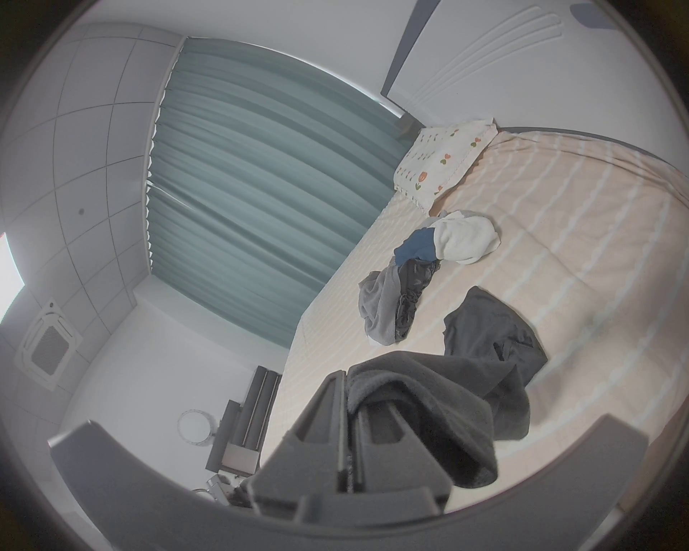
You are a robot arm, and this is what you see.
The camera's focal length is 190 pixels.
how much farther is the surface at (x=257, y=273) compared to the surface at (x=382, y=166)
A: 73 cm B: 51 cm
A: 73 cm

please estimate depth for the surface at (x=409, y=276)
A: 51 cm B: 25 cm
A: 51 cm

Quick check: how far is the surface at (x=382, y=166) from the surface at (x=359, y=255)?
A: 48 cm B: 80 cm C: 18 cm D: 29 cm
B: 80 cm

Which of the surface at (x=242, y=137) or the surface at (x=381, y=317) is the shorter distance from the camera?
A: the surface at (x=381, y=317) B: the surface at (x=242, y=137)
A: the surface at (x=381, y=317)

Between the surface at (x=409, y=276) and the surface at (x=381, y=317), what's the distance?
A: 24 cm B: 14 cm C: 42 cm
B: 14 cm

What's the 3D distance the surface at (x=257, y=273) to the surface at (x=242, y=137)?
A: 145 cm B: 208 cm
A: 145 cm

Let me know the depth of the surface at (x=227, y=368).
A: 244 cm B: 441 cm C: 135 cm
A: 244 cm

